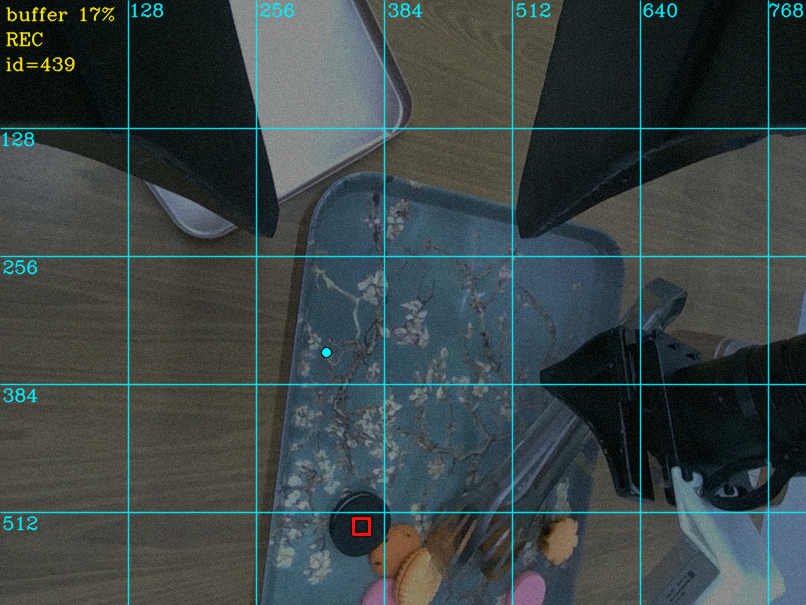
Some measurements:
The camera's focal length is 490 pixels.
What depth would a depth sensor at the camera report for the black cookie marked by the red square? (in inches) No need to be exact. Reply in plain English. I'd estimate 14 inches.
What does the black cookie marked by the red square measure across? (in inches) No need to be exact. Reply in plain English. I'd estimate 2 inches.
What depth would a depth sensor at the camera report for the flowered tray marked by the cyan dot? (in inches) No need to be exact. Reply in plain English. 14 inches, roughly.
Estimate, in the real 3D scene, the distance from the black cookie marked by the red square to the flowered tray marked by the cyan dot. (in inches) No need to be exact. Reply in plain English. roughly 5 inches
